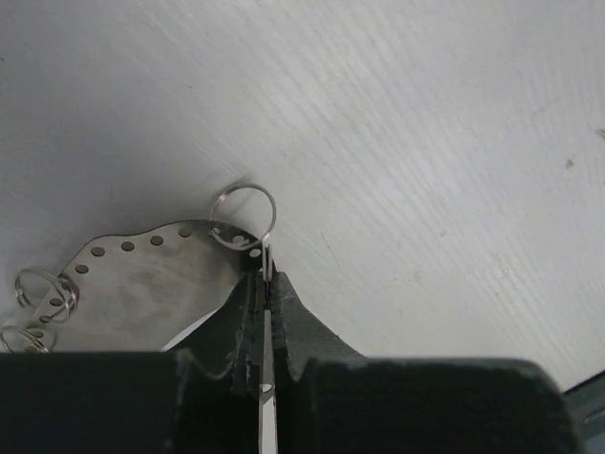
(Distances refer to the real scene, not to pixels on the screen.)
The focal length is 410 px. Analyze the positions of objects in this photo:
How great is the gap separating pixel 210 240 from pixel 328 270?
0.056m

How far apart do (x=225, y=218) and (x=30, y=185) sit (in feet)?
0.201

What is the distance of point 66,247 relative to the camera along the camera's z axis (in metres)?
0.132

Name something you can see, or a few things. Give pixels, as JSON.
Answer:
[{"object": "keyring", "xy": [72, 298]}]

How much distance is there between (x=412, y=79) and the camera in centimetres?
13.3

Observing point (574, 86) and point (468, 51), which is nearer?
point (468, 51)

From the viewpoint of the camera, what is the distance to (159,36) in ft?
0.342

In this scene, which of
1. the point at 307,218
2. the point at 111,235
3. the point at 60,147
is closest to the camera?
the point at 60,147

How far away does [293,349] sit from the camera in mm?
79

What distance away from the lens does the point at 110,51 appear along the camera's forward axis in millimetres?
103

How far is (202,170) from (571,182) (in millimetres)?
157

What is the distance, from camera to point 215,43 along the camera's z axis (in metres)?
0.109

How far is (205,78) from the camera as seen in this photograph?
11.4 centimetres

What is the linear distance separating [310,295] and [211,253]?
0.056 meters

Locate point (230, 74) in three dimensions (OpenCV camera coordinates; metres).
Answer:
(-0.021, -0.043, 0.115)

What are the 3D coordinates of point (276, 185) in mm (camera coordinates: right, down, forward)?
(-9, -14, 142)

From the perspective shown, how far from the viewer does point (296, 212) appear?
0.151m
